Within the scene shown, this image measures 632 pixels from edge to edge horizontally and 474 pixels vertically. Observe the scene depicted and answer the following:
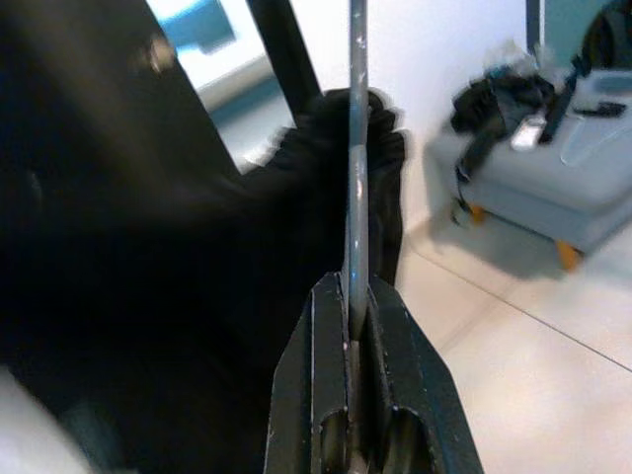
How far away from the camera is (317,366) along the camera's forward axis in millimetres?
70

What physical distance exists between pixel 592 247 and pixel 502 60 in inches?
21.49

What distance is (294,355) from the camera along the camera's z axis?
0.243 ft

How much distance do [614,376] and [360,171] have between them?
100.0cm

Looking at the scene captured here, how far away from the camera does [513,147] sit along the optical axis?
0.966m

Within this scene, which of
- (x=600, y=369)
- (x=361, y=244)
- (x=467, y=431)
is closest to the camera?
(x=467, y=431)

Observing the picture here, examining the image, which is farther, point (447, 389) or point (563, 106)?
point (563, 106)

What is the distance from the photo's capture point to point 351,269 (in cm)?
9.3

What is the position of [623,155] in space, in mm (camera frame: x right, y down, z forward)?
(649, -164, 839)

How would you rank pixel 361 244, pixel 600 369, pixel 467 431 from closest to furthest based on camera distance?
pixel 467 431, pixel 361 244, pixel 600 369

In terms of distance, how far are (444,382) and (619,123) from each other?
3.584ft

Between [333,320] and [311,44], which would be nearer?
[333,320]

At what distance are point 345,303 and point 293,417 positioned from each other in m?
0.028

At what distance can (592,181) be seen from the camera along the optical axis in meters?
0.824

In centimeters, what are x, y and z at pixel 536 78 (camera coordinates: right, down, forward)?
(55.6, -39.0, 100.1)

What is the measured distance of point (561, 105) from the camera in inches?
38.38

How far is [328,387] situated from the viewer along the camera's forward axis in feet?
0.219

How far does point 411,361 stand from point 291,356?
0.071 feet

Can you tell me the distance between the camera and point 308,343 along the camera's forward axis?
0.076m

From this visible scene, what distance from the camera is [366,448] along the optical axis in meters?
0.073

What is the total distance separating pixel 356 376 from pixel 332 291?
0.063 feet

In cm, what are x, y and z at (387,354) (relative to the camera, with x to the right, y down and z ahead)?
(1.3, 2.2, 7.1)
